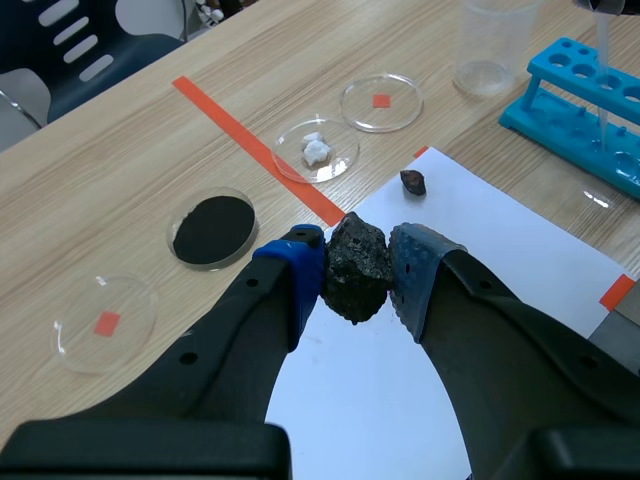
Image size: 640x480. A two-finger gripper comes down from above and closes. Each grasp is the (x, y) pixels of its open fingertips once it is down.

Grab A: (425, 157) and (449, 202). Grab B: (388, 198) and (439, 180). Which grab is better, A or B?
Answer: B

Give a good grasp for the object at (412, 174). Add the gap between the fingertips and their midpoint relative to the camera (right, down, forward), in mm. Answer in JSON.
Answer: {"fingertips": [[399, 163], [420, 209]], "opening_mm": 58, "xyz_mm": [81, -58, 372]}

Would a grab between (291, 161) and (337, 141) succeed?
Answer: Yes

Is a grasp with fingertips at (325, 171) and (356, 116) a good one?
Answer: No

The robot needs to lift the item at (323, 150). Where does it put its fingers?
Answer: [[297, 158], [333, 146]]

